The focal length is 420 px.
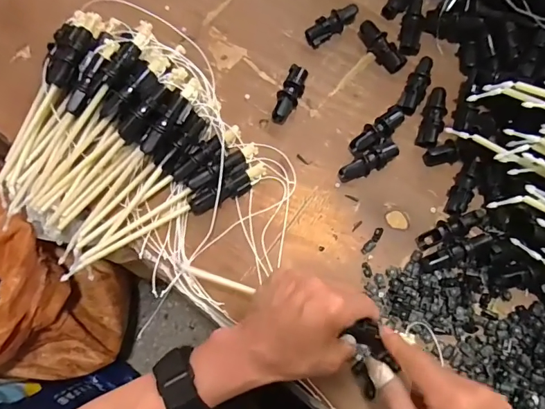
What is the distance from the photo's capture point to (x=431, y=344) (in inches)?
15.34

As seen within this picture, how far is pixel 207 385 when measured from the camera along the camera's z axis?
0.29 metres

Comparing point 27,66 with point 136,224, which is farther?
point 27,66

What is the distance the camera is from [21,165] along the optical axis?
1.483 feet

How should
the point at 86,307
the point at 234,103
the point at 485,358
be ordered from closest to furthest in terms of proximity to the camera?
the point at 485,358 < the point at 234,103 < the point at 86,307

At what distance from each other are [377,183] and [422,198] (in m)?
0.05

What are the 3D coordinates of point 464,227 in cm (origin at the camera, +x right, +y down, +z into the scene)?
(19.1, 2.3, 41.2)

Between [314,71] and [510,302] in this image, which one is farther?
[314,71]

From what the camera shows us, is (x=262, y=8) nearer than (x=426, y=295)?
No

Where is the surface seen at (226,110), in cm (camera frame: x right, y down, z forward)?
(-5.1, -10.5, 48.7)

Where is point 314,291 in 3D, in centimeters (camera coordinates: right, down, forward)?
(3.1, 6.4, 31.0)

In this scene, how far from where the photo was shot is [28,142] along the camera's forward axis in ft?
1.50

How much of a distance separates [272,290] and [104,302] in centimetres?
57.8

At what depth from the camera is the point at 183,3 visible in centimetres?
53.1

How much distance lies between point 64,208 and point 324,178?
26.8 centimetres

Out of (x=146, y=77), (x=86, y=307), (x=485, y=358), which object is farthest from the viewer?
(x=86, y=307)

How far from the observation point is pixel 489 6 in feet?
1.62

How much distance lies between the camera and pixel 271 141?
0.47 m

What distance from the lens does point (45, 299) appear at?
0.66 meters

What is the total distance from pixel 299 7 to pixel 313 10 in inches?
0.67

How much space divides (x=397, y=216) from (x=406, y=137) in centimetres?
9.2

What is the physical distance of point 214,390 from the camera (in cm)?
28.9

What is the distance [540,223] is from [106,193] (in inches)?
16.50
